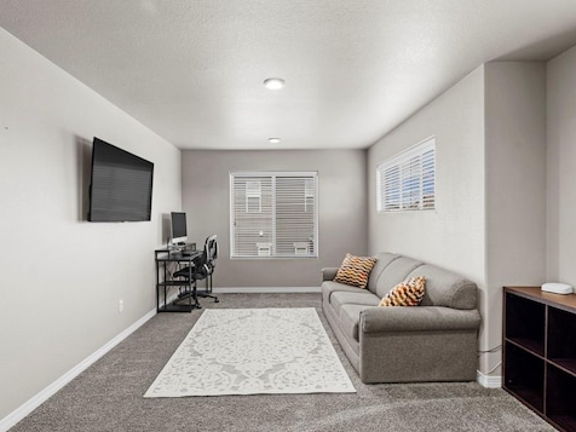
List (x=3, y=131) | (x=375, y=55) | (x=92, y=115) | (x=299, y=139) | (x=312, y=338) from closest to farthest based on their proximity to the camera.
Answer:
(x=3, y=131), (x=375, y=55), (x=92, y=115), (x=312, y=338), (x=299, y=139)

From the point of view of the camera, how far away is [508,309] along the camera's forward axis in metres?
2.79

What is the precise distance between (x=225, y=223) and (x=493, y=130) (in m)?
4.49

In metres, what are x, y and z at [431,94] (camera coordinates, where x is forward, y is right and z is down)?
(3.57, 1.36, -1.15)

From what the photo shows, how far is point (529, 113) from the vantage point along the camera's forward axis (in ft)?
9.37

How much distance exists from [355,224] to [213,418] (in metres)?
4.61

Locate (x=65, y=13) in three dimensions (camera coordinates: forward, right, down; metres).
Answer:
(2.04, -1.25, -1.14)

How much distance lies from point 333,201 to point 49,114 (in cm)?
459

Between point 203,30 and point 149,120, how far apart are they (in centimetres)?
235

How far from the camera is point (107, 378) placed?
293 cm

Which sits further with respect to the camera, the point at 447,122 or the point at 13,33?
the point at 447,122

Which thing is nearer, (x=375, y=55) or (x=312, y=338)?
(x=375, y=55)

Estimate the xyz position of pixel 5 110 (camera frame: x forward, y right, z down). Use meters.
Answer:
(2.24, -1.75, -0.65)

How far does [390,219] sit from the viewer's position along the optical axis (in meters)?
5.24

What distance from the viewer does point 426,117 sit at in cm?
392

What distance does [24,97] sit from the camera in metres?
2.42

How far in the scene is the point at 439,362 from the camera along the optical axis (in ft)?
9.41

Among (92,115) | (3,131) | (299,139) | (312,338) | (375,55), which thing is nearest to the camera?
(3,131)

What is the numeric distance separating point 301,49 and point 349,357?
2548 millimetres

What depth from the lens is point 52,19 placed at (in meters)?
2.11

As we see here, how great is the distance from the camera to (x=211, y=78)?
9.87 feet

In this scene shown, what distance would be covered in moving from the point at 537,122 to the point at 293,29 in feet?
6.56

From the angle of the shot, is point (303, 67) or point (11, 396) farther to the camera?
point (303, 67)
